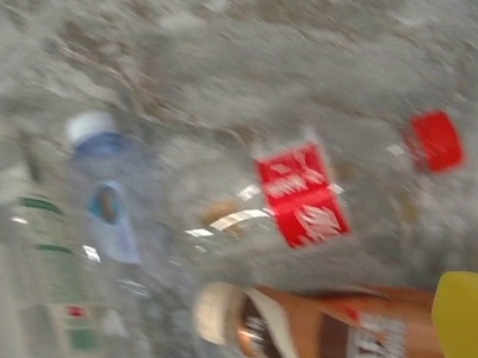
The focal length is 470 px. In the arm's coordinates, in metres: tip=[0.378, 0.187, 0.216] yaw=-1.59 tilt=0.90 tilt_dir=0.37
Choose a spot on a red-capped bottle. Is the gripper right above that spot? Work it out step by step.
Red-capped bottle: pixel (320, 194)
Spot straight below the gripper: (340, 299)
Error right in the image ≈ 0.000 m
Error up in the image ≈ 0.046 m
Image right, in the arm's axes = (cos(yaw), sin(yaw)) = (cos(-1.59), sin(-1.59)) = (-0.019, -1.000)
Image up, in the arm's axes = (-sin(yaw), cos(yaw)) = (1.000, -0.019)
Move = error right · image right + error up · image up = 0.000 · (-0.019, -1.000) + 0.046 · (1.000, -0.019) = (0.046, -0.001) m
Target = tip + move = (0.378, 0.187) + (0.046, -0.001) = (0.424, 0.186) m
Length of the move = √(0.046² + (-0.001)²) = 0.046 m
Lined up (within 0.02 m)? 0.046 ≥ 0.02, so no
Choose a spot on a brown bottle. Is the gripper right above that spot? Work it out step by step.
Brown bottle: pixel (342, 344)
Spot straight below the gripper: (340, 299)
Error right in the image ≈ 0.001 m
Error up in the image ≈ -0.019 m
Image right, in the arm's axes = (cos(yaw), sin(yaw)) = (cos(-1.59), sin(-1.59)) = (-0.019, -1.000)
Image up, in the arm's axes = (-sin(yaw), cos(yaw)) = (1.000, -0.019)
Move = error right · image right + error up · image up = 0.001 · (-0.019, -1.000) + (-0.019) · (1.000, -0.019) = (-0.019, -0.001) m
Target = tip + move = (0.378, 0.187) + (-0.019, -0.001) = (0.359, 0.186) m
Length of the move = √((-0.019)² + (-0.001)²) = 0.019 m
Lined up (within 0.02 m)? 0.019 < 0.02, so yes
